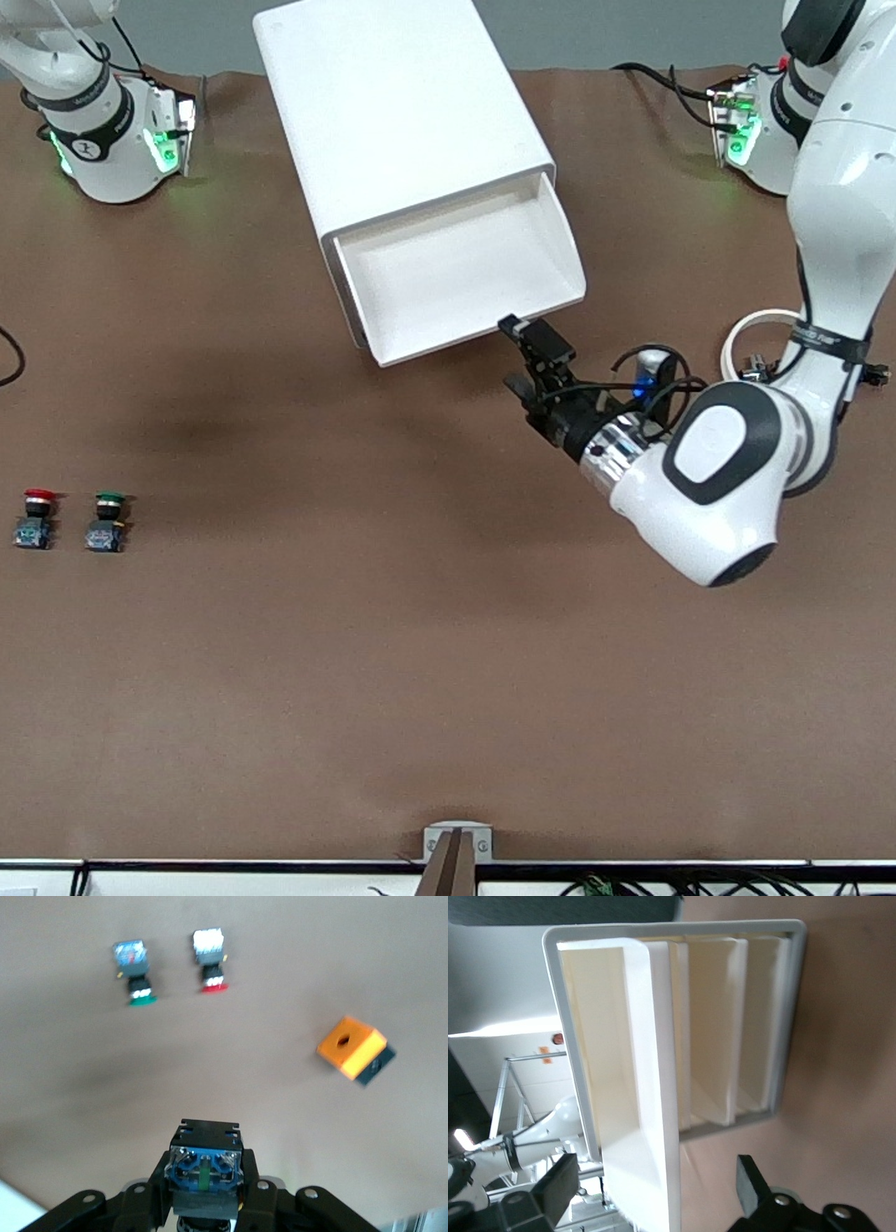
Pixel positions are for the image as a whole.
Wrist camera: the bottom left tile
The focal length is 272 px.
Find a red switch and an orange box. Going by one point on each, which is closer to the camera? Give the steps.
Red switch: pixel (208, 958), depth ≈ 34.6 cm
Orange box: pixel (351, 1046), depth ≈ 40.5 cm
Comparison: 34.6 < 40.5
Answer: red switch
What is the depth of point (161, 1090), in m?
0.446
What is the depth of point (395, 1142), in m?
0.614
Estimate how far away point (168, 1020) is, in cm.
39.8
